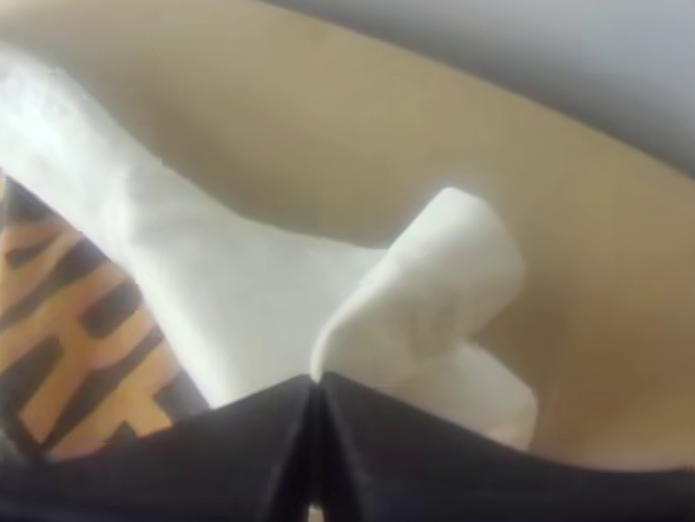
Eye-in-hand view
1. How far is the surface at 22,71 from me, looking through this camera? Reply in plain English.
Seen from the camera, the surface at 22,71 lies at a depth of 27.1cm.
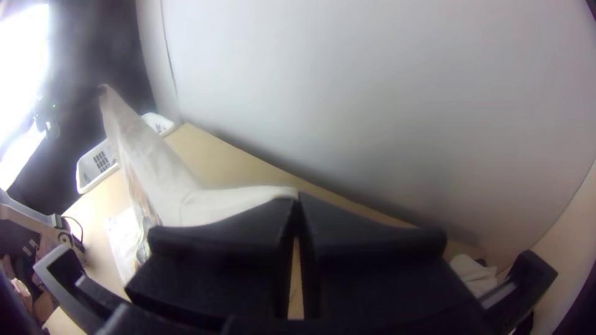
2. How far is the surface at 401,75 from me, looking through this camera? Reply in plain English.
Seen from the camera, the surface at 401,75 lies at a depth of 40.9cm.
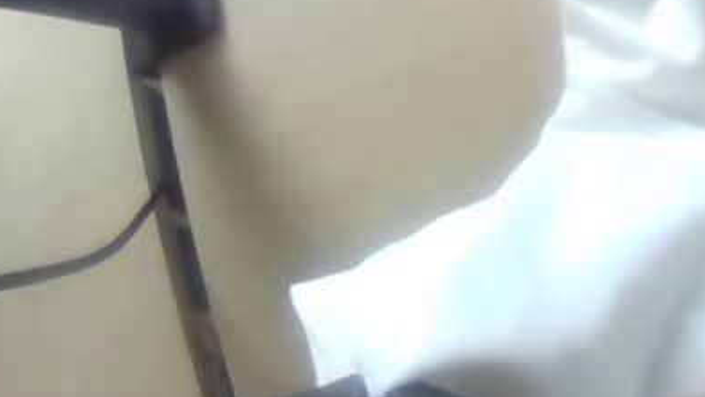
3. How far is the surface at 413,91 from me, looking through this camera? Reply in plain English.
Seen from the camera, the surface at 413,91 lies at a depth of 22.6cm.
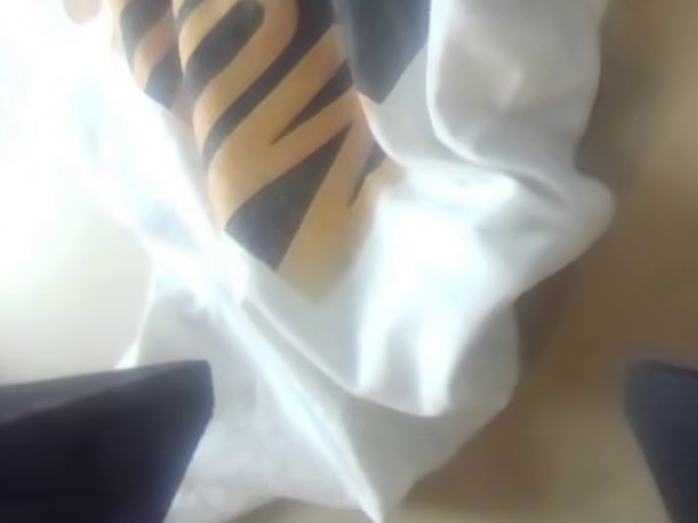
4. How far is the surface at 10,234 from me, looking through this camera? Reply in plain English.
Seen from the camera, the surface at 10,234 lies at a depth of 41.5cm.
